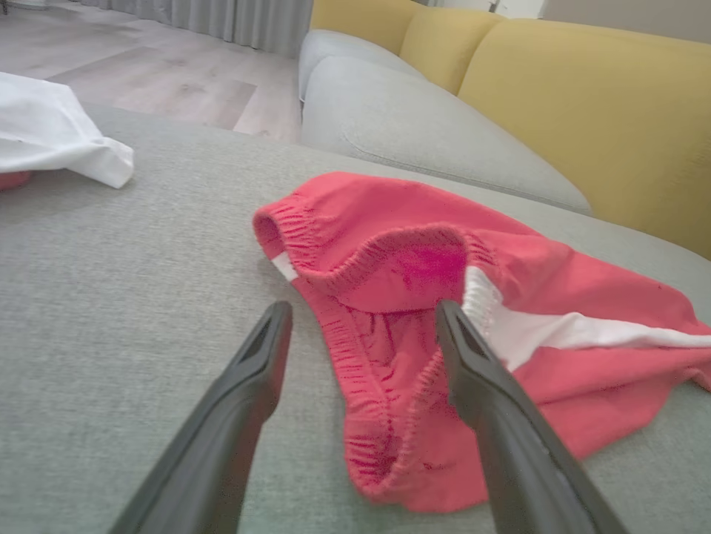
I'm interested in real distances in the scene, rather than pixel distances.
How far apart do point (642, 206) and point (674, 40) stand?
386 mm

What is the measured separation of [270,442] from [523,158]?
31.49 inches

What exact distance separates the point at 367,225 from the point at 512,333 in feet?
0.315

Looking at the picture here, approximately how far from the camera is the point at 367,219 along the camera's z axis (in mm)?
202

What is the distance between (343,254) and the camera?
0.190m

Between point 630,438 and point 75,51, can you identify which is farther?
point 75,51

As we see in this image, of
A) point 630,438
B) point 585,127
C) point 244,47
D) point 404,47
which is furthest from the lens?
point 244,47

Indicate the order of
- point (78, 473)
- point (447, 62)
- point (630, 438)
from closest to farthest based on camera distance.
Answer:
point (78, 473) → point (630, 438) → point (447, 62)

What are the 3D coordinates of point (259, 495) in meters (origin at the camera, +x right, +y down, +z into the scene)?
(-0.033, 0.078, 0.120)

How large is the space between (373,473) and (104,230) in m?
0.182

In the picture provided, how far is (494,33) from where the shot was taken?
1366mm

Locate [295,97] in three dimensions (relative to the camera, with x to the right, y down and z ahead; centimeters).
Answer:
(-34.4, -96.9, 212.0)

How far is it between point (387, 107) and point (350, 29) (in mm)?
2091

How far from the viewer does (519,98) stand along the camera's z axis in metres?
1.119

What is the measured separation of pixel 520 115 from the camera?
3.603 feet

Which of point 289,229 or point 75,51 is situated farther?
point 75,51

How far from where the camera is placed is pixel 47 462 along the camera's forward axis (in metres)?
0.111

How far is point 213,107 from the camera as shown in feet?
5.220

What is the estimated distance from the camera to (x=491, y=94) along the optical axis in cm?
129.1

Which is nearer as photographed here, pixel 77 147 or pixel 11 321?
pixel 11 321

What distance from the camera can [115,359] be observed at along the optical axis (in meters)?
0.142

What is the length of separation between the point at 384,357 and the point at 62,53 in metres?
2.277

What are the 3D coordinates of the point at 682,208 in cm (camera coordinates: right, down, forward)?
(60.6, -10.9, 64.6)
